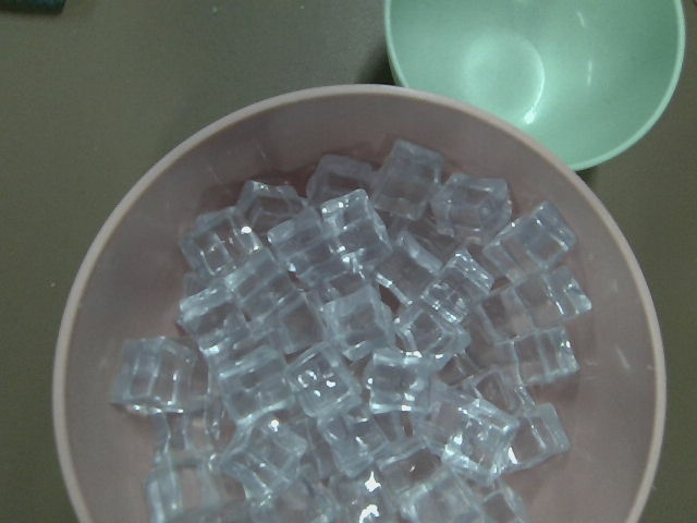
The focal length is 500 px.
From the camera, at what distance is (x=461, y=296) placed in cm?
21.1

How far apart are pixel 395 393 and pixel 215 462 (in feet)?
0.240

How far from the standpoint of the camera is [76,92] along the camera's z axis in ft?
0.855

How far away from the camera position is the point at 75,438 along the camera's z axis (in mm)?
160

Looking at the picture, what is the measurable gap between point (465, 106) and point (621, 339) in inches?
3.99

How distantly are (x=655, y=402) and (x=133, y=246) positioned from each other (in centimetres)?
18.6

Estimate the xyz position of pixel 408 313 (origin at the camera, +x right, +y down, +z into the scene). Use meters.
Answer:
(0.025, 0.023, 0.213)

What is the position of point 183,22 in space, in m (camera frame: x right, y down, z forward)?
(-0.088, -0.126, 0.267)

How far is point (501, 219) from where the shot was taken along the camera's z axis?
0.201 meters

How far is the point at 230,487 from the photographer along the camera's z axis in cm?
18.7

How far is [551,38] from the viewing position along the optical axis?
0.270 meters

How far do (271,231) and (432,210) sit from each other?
66mm

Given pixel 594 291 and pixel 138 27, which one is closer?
pixel 594 291

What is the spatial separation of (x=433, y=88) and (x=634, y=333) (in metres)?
0.155

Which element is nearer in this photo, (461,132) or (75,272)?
(461,132)

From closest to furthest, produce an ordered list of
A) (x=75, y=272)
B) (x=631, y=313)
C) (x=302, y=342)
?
1. (x=631, y=313)
2. (x=302, y=342)
3. (x=75, y=272)

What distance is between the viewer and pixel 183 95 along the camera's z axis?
264 millimetres

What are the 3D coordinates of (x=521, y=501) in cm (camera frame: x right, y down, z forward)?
(6.9, 9.7, 20.2)

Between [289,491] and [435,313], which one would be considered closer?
[289,491]

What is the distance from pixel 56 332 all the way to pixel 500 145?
0.743 feet

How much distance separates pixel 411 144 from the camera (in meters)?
0.198

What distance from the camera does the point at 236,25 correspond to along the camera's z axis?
0.882ft

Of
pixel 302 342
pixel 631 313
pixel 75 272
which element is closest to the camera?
pixel 631 313
